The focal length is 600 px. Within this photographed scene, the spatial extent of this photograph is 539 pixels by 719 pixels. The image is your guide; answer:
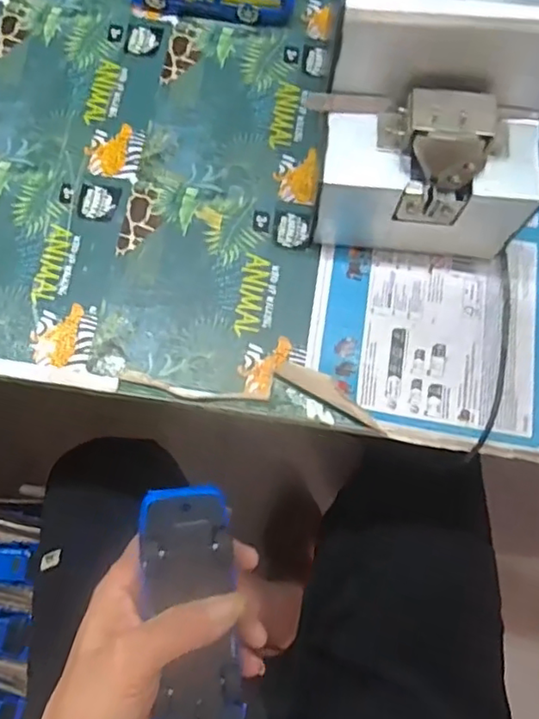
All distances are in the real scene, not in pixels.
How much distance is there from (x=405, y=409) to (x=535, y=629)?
877 mm

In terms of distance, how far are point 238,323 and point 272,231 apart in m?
0.072

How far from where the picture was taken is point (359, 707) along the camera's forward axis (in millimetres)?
466

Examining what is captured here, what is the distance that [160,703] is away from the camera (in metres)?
0.328

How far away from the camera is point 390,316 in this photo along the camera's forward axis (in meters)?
0.399

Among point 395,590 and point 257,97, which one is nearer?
point 257,97

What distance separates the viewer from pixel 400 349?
0.394 m

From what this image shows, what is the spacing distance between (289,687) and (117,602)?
222mm

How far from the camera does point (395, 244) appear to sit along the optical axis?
1.350ft

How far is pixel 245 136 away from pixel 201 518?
27.4 cm

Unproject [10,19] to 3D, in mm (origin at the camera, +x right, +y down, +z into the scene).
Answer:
(-208, -274, 458)

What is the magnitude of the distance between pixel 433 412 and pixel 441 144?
162 mm

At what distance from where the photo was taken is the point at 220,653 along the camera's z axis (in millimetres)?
343

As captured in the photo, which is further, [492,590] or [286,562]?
[286,562]

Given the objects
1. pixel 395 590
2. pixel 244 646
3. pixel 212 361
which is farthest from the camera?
pixel 395 590

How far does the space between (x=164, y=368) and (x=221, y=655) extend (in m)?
0.172

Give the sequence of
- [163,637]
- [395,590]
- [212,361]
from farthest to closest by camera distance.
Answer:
[395,590]
[212,361]
[163,637]

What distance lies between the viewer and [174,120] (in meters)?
0.438

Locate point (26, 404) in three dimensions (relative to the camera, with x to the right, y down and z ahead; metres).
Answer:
(-0.503, 0.092, 1.210)

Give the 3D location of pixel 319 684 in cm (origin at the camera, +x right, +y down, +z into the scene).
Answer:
(3.8, 25.6, 48.5)

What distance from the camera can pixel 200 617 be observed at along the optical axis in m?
0.321

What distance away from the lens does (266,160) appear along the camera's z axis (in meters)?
0.430

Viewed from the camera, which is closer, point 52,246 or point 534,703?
point 52,246
